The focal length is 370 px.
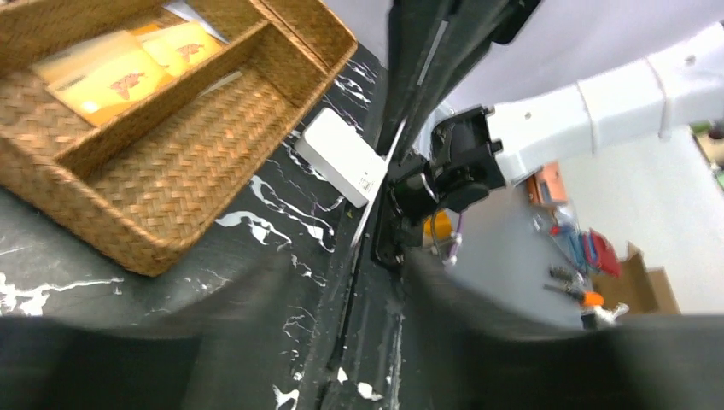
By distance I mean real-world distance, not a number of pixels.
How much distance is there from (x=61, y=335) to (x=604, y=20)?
693 mm

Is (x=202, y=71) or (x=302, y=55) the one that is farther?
(x=302, y=55)

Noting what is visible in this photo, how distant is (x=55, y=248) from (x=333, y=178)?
250 mm

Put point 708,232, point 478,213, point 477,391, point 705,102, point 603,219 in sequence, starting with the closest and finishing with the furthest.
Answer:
point 477,391 → point 705,102 → point 478,213 → point 708,232 → point 603,219

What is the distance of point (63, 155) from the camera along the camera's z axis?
205 millimetres

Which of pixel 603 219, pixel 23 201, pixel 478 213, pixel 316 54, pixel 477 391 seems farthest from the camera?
pixel 603 219

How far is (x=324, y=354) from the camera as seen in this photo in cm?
33.1

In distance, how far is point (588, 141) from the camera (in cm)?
33.4

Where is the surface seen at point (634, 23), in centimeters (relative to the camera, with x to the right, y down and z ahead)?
(40.5, -26.8, 52.8)

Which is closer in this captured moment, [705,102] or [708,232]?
[705,102]

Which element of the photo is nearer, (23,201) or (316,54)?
(23,201)

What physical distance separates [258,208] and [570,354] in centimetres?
32.5

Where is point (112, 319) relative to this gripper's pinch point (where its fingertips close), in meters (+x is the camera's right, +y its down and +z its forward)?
(-0.158, 0.056, 0.091)

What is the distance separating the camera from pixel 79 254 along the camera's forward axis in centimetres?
24.3

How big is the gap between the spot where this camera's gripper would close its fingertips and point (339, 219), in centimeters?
25.5

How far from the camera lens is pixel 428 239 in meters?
0.486

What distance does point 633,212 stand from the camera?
1.977 meters

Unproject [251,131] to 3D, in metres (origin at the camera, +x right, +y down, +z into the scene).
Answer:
(-0.105, -0.077, 0.371)

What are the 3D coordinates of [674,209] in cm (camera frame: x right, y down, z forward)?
(159.1, 0.6, 181.3)

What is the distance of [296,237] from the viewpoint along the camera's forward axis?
35.9 cm

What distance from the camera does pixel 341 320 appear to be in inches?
14.03

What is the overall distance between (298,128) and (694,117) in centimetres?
36.5

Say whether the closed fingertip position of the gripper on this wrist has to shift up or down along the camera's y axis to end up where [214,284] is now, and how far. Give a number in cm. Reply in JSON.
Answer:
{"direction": "down", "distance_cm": 4.3}

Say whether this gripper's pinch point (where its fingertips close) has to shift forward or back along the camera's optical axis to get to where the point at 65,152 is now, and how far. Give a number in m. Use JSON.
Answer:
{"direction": "forward", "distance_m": 0.056}

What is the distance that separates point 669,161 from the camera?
1.943 m

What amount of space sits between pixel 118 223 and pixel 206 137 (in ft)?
0.473

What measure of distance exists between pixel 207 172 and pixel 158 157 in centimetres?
4.0
